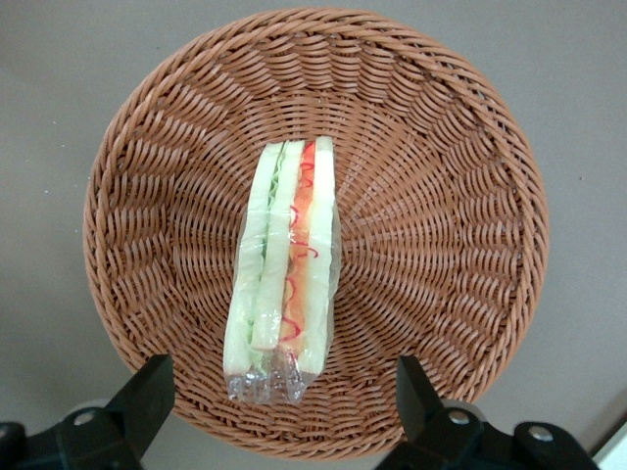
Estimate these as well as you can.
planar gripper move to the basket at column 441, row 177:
Right 10.1 cm and up 7.8 cm
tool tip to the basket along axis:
11.7 cm
